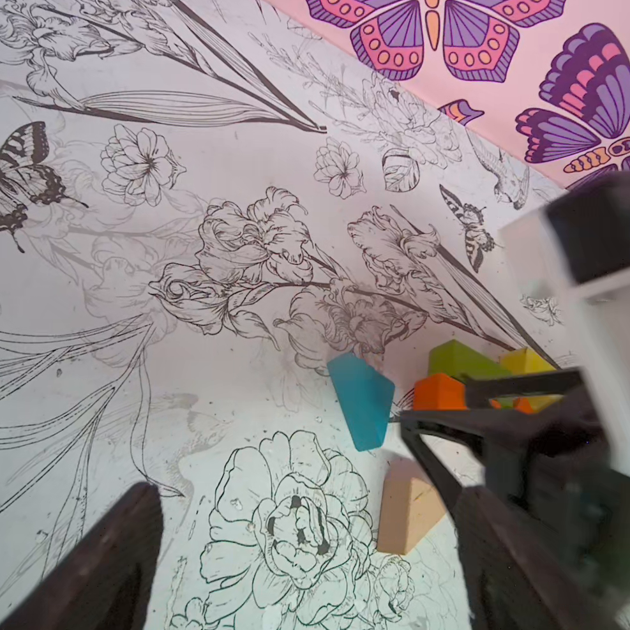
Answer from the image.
### Compared with the jaws, is the blocks seen at column 441, row 392 on the left or the right?
right

### Along the approach axis only, how far from the fingertips to the blocks seen at column 441, row 392?
17.3 cm

